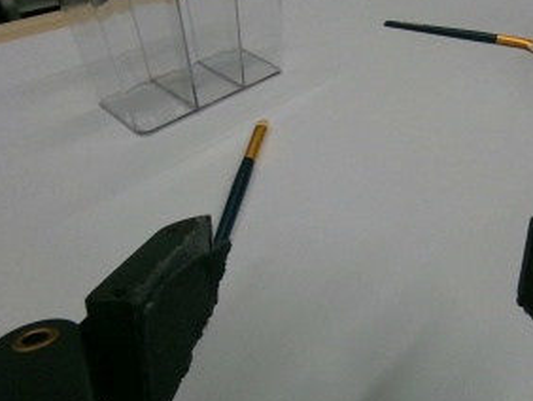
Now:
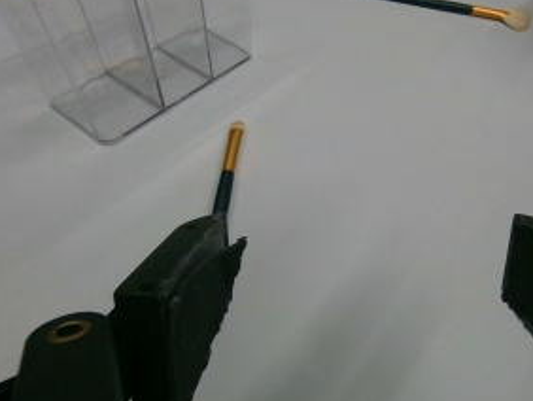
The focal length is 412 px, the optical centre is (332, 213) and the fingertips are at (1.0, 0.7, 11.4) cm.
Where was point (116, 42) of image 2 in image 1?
[163, 58]
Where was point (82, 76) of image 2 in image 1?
[130, 82]
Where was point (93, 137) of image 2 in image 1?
[132, 129]
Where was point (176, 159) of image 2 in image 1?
[203, 151]
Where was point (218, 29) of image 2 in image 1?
[253, 49]
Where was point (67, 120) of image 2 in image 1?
[111, 115]
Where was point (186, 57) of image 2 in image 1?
[222, 70]
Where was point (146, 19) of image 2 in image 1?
[190, 42]
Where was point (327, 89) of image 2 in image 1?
[351, 99]
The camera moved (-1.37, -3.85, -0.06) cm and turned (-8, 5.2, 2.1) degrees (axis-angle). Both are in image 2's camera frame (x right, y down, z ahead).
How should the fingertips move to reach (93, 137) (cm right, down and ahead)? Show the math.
Same point in image 1: (132, 129)
Lens distortion: small
Corrected for the turn = (132, 129) rotated by (8, -5.2, -2.1) degrees = (70, 70)
Shift in y = 70 − 137 = -67 px
Pixels from centre = 70 − 213 = -143 px
Depth = (focal length × move down − pixels from centre × move ahead) / shift = (412 × (-3.85) − (-143) × (-0.06)) / (-67) = (-1586.2 − 8.58) / (-67) = -1594.78 / (-67) = 23.8 cm
Right of the camera ≈ -13.9 cm
Down from the camera ≈ -4.5 cm
Offset = (right, down, depth) − fingertips = (-13.9, -4.5, 23.8) − (1.0, 0.7, 11.4) = (-14.9, -5.2, 12.4) cm
Between the fingers? no
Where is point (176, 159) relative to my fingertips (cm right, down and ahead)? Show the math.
Same point in image 1: (203, 151)
Lens distortion: small
Corrected for the turn = (203, 151) rotated by (8, -5.2, -2.1) degrees = (152, 93)
Shift in y = 93 − 159 = -66 px
Pixels from centre = 93 − 213 = -120 px
Depth = (focal length × move down − pixels from centre × move ahead) / shift = (412 × (-3.85) − (-120) × (-0.06)) / (-66) = (-1586.2 − 7.2) / (-66) = -1593.4 / (-66) = 24.1 cm
Right of the camera = (x − centre x) × depth / focal length = (176 − 332) × 24.1 / 412 = -9.1 cm
Down from the camera = (y − centre y) × depth / focal length = (159 − 213) × 24.1 / 412 = -3.2 cm
Offset = (right, down, depth) − fingertips = (-9.1, -3.2, 24.1) − (1.0, 0.7, 11.4) = (-10.1, -3.9, 12.7) cm
Between the fingers? no
